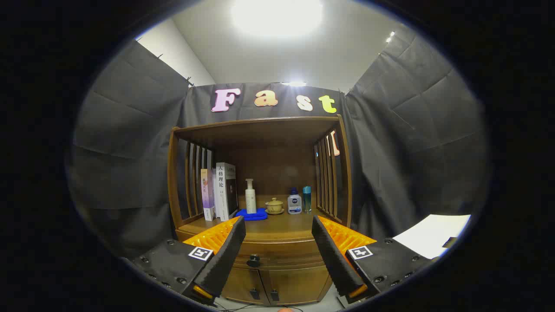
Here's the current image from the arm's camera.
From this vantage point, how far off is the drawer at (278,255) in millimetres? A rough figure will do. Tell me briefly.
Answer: Roughly 309 mm from the viewpoint.
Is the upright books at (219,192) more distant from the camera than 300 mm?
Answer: Yes.
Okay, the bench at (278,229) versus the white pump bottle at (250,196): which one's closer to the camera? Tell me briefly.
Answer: Looks like the bench.
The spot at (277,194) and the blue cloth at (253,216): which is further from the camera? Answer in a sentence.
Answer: That's the spot at (277,194).
